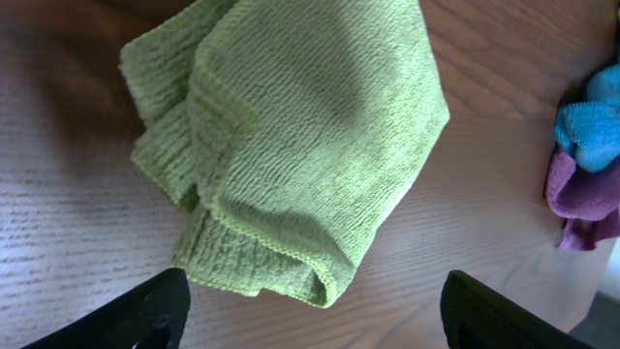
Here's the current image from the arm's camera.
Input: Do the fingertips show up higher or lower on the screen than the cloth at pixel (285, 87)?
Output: Lower
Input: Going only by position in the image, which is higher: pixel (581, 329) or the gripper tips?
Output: The gripper tips
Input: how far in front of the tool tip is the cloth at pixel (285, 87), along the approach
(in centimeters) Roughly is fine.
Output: Around 4 cm
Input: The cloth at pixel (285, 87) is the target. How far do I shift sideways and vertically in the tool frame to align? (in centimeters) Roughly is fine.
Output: Left 1 cm and up 5 cm
